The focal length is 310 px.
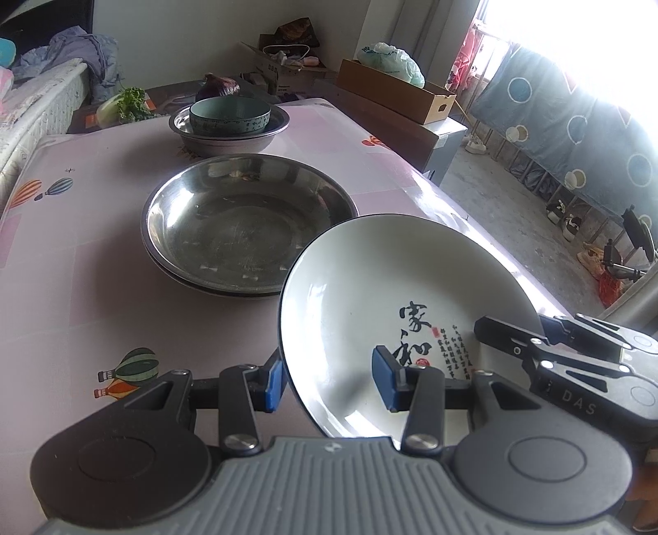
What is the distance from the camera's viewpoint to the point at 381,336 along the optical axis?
0.181m

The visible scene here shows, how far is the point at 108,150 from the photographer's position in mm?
338

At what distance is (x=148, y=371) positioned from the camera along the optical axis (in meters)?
0.183

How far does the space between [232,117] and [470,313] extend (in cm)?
40.8

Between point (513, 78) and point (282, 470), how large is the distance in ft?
8.740

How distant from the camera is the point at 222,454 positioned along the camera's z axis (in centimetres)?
5.7

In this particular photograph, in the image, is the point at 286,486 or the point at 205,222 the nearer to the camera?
the point at 286,486

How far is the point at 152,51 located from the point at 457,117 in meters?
2.378

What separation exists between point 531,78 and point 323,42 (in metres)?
1.550

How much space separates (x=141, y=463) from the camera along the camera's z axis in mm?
47

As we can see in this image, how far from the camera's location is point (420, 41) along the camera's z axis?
46.30 inches

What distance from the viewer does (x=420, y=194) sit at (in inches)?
16.14

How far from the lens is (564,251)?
151.8cm

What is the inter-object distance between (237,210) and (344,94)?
95.3cm

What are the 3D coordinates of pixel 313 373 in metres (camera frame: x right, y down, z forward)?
(-0.009, 0.046, 0.149)

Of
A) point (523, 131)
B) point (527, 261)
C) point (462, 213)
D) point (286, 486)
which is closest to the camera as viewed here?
point (286, 486)

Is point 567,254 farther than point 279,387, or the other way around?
point 567,254

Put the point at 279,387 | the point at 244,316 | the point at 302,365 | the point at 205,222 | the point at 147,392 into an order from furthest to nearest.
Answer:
the point at 205,222
the point at 244,316
the point at 302,365
the point at 279,387
the point at 147,392

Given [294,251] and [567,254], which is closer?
[294,251]

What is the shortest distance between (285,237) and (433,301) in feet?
0.509

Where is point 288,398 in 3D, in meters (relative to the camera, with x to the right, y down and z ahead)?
(-0.030, 0.080, 0.199)

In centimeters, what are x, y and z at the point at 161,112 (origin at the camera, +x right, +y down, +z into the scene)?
(-39.8, -39.6, 55.7)

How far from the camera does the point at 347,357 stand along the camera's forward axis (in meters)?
0.166
